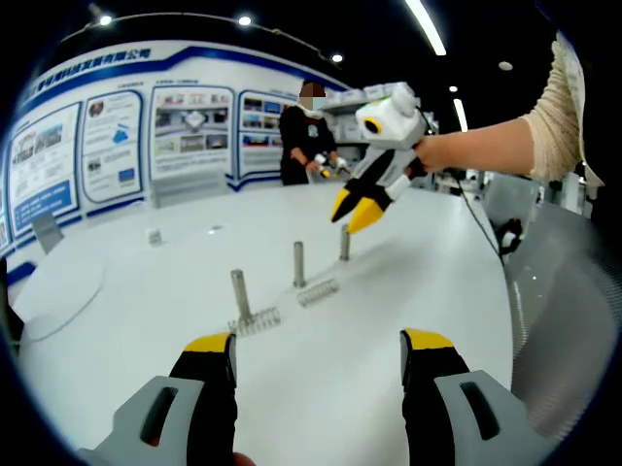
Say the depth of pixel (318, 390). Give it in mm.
Estimated at 121 millimeters.
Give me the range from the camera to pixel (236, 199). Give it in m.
Its depth is about 0.868 meters.
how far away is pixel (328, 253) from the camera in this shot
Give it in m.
The camera is 0.345 meters from pixel (328, 253).
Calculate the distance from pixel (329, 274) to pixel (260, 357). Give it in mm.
159 millimeters
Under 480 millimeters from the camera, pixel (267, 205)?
no
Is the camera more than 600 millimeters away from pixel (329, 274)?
no
